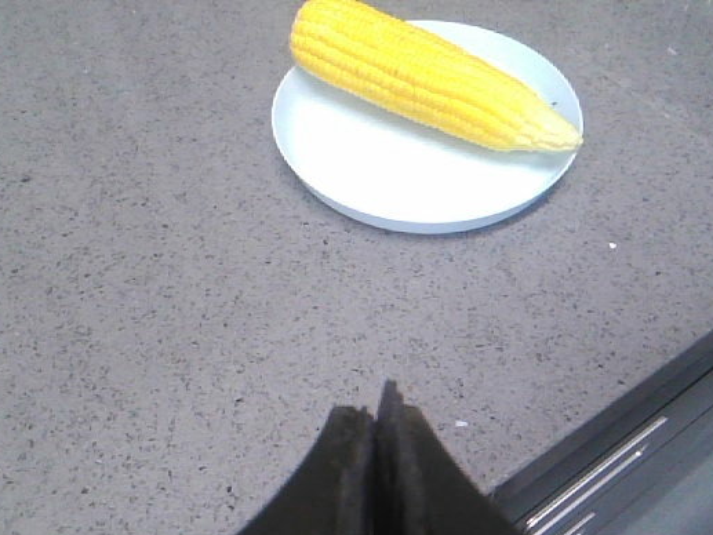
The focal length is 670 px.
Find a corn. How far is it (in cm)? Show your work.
Location: (370, 54)
Edge pixels: (420, 121), (453, 44)
Size in the image = sqrt((453 - 420)**2 + (121 - 44)**2) = 84 px
Real size ~ 4.6 cm
Depth = focal length * real size / size in the image = 670 * 4.6 / 84 = 36.7 cm
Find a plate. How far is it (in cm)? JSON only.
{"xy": [388, 171], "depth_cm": 39.5}
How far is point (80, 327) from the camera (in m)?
0.34
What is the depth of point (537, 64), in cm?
43.4
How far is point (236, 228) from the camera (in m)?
0.38
